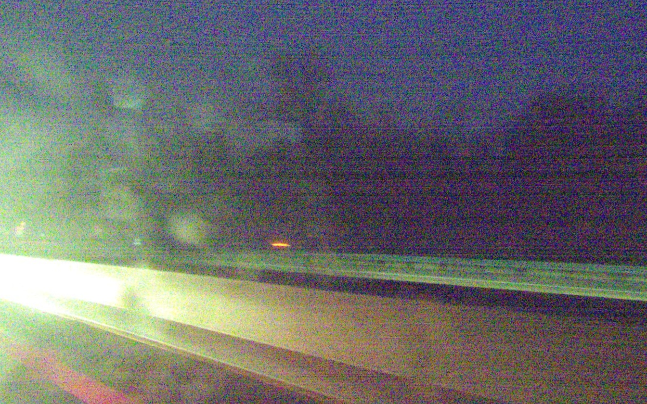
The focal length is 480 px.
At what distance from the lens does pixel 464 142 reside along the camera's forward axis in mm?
34775

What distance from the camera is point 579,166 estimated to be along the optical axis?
2408cm

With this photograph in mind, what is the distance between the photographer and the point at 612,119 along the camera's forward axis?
25887 mm

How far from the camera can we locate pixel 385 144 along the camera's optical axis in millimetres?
37013

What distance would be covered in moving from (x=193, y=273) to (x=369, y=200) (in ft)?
102

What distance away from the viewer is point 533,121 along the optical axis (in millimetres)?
28427

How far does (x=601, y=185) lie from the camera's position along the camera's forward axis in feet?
86.3

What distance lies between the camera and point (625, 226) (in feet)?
89.6

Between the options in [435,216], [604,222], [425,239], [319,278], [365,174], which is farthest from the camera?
[435,216]

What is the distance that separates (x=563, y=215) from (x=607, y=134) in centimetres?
1137

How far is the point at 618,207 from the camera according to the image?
24.8 meters

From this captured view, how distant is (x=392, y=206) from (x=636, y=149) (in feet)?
55.6

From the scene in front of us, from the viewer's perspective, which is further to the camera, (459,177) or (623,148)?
(459,177)

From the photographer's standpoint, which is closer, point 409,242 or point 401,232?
point 409,242

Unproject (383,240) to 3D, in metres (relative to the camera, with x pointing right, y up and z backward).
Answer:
(5.58, -3.41, -43.60)

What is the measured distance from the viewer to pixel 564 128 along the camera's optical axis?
27.4 metres

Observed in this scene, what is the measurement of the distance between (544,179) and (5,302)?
25.1 meters

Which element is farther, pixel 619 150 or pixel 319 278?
pixel 619 150

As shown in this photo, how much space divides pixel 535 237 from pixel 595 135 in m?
15.0

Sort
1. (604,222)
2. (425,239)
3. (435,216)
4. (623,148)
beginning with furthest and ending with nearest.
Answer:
(435,216) > (425,239) > (604,222) > (623,148)

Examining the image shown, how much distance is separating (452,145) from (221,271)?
34.0 metres

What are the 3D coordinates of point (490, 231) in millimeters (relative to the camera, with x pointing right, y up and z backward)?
(13172, -2241, -37078)

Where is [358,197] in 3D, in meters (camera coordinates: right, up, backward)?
(2.82, 0.30, -37.87)
